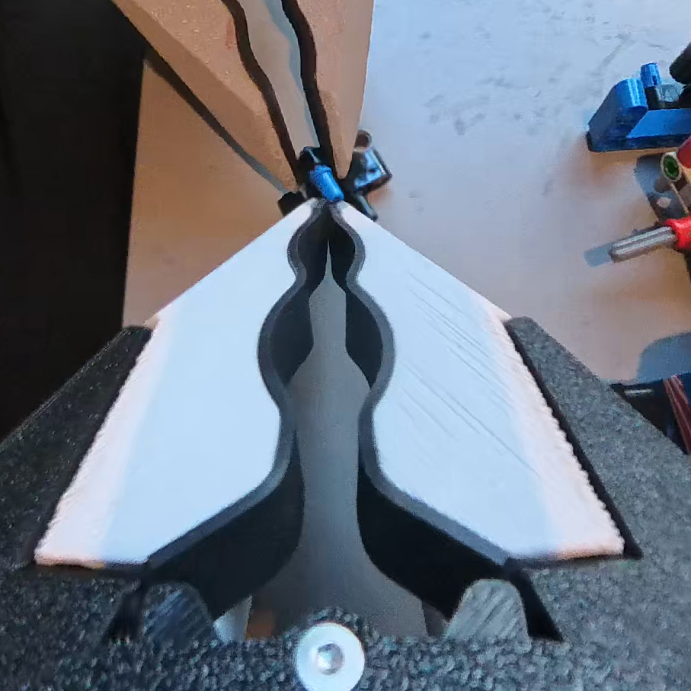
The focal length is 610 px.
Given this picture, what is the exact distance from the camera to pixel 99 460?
75 millimetres

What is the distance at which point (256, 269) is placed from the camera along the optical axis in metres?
0.107

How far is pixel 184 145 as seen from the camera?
17.1 cm

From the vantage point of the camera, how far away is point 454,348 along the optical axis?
0.092m

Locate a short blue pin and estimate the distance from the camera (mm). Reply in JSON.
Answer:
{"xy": [321, 178], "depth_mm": 147}

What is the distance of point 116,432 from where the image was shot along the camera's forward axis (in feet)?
0.258

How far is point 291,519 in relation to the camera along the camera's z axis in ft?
0.250

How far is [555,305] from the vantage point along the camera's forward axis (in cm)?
16.1

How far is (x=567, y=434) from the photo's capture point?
80 millimetres

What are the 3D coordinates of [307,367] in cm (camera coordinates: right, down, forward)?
(-1.0, 0.4, 15.9)
